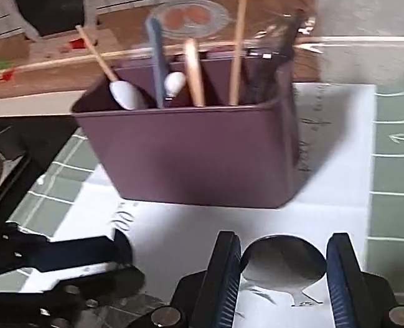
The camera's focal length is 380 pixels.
Looking through the camera, the spoon at [282, 267] is about 13 centimetres away.
Looking through the camera, pixel [89, 255] is about 24 centimetres away.
Looking through the camera, pixel [270, 170] is about 29 centimetres away.
Looking through the camera, pixel [80, 140] is about 48 centimetres away.
Looking through the camera, pixel [31, 321] is about 15 centimetres away.
Looking through the camera, pixel [308, 301] is about 25 centimetres away.
